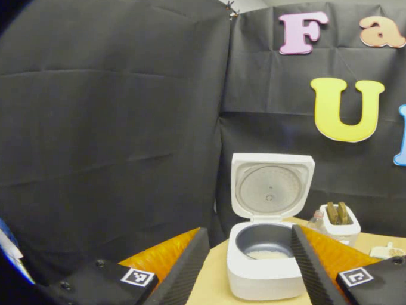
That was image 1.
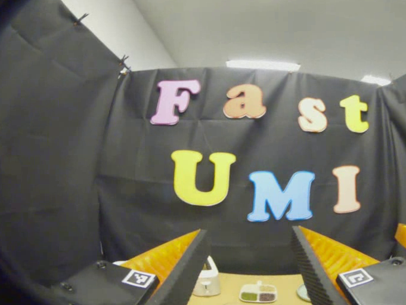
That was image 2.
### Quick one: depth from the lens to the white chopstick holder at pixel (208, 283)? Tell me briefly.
Roughly 25 inches.

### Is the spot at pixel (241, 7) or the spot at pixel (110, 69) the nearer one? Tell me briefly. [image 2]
Going with the spot at pixel (110, 69).

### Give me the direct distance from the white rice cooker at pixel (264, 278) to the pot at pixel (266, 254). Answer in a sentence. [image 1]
I'd say 11 inches.

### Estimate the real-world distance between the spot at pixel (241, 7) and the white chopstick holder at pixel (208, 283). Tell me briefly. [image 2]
About 120 inches apart.

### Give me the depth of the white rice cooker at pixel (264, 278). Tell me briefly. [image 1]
Roughly 12 inches from the viewpoint.

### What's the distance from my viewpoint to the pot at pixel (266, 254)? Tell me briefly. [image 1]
Looks like 22 inches.

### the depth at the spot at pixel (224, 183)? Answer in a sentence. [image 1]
It's roughly 45 inches from the lens.

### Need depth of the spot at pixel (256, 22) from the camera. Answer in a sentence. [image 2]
The camera is 80 inches from the spot at pixel (256, 22).

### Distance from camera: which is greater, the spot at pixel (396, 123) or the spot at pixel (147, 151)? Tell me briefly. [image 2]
the spot at pixel (147, 151)

